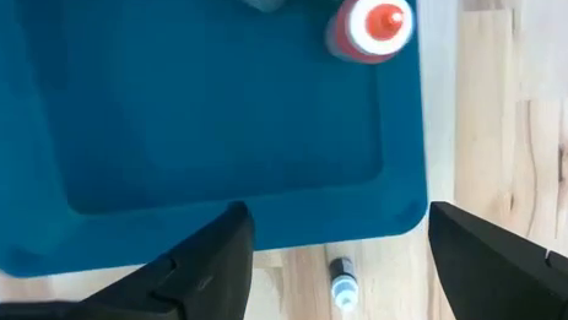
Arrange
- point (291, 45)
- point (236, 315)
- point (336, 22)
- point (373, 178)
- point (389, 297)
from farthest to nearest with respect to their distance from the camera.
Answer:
point (389, 297)
point (373, 178)
point (291, 45)
point (336, 22)
point (236, 315)

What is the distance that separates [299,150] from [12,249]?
18.7cm

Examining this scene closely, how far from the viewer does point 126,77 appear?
0.898ft

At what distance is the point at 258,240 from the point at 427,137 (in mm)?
140

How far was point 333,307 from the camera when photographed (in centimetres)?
31.6

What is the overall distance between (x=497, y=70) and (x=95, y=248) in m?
0.289

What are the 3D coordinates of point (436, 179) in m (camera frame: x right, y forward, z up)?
(0.112, 0.288, -0.014)

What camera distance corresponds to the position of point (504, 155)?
281 mm

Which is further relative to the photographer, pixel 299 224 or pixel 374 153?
pixel 374 153

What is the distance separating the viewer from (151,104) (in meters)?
0.278

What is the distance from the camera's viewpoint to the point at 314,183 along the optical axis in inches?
11.38

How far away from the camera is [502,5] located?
0.835 feet

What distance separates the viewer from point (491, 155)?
281 millimetres

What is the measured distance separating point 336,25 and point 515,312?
163 mm

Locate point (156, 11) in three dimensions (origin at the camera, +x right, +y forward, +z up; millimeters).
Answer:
(-83, 261, 97)

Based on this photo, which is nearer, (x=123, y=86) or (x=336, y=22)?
(x=336, y=22)

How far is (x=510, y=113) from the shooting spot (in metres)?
0.273

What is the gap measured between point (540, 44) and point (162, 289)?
0.294 m

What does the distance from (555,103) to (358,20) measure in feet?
0.627

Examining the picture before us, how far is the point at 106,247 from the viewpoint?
0.252 metres

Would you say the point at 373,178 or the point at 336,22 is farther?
the point at 373,178

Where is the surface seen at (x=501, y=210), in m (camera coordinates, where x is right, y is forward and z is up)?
(0.164, 0.292, -0.038)

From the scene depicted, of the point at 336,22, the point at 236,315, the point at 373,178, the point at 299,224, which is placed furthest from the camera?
the point at 373,178
